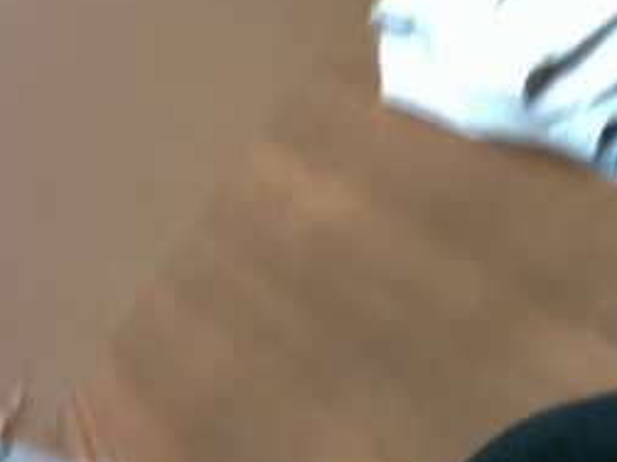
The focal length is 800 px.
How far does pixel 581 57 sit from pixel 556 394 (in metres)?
0.250

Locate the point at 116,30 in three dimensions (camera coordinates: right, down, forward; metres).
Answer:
(-0.174, -0.187, 0.782)

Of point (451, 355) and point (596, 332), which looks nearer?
point (596, 332)

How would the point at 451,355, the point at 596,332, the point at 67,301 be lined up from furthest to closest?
the point at 67,301 → the point at 451,355 → the point at 596,332

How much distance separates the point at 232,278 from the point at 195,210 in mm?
117

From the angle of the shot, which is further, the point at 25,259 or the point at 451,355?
the point at 25,259

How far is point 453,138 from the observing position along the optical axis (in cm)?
71.7

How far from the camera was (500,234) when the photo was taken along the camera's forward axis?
2.084ft

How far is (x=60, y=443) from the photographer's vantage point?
87.5cm

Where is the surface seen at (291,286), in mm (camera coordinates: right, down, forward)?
(-13, 52, 763)

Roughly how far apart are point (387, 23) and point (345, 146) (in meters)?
0.141

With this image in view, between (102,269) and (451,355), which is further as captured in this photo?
(102,269)

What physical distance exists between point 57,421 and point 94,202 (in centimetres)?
24.1

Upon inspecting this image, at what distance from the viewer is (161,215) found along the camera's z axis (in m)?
0.886

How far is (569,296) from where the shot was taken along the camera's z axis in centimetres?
56.9

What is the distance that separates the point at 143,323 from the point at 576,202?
485 millimetres

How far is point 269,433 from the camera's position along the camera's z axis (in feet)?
2.289

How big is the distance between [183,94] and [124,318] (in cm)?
25.3

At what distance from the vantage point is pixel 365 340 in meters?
0.677

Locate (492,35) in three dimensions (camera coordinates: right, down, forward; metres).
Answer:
(0.147, -0.155, 0.617)

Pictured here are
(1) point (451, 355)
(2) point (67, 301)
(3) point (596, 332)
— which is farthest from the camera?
(2) point (67, 301)

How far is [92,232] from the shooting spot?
854mm

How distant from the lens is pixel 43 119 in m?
0.785
